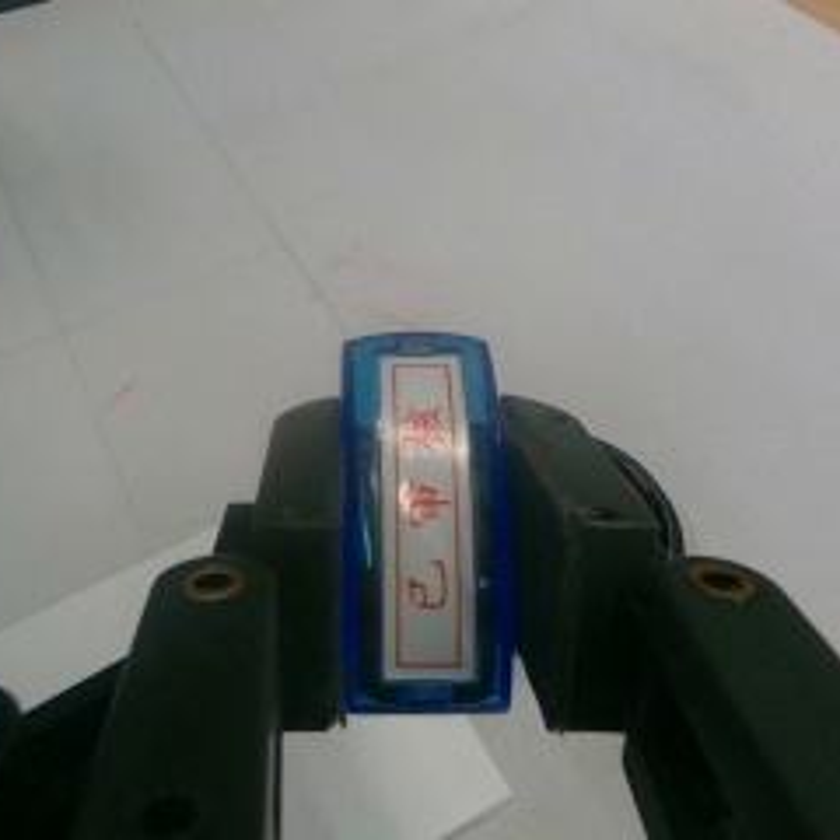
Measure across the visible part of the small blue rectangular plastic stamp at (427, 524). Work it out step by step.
Real size: about 4.8 cm
Edge pixels: (427, 334), (427, 708)
Size in pixels = 708 - 334 = 374 px
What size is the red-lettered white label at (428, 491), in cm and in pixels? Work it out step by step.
Real size: about 3.9 cm
Edge pixels: (428, 358), (428, 677)
Size in pixels = 677 - 358 = 319 px
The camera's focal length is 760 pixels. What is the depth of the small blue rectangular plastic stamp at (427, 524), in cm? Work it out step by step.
Distance from the camera = focal length * real size / size in pixels = 760 * 4.8 / 374 = 9.8 cm
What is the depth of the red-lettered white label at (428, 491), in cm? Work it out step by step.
Distance from the camera = focal length * real size / size in pixels = 760 * 3.9 / 319 = 9.3 cm
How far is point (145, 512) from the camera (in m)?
0.238
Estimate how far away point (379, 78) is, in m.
0.363
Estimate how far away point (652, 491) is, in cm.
21.5
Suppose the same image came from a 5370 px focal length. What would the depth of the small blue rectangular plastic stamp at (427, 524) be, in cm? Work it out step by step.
Distance from the camera = focal length * real size / size in pixels = 5370 * 4.8 / 374 = 68.9 cm
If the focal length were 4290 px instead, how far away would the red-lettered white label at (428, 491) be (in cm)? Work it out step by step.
Distance from the camera = focal length * real size / size in pixels = 4290 * 3.9 / 319 = 52.4 cm
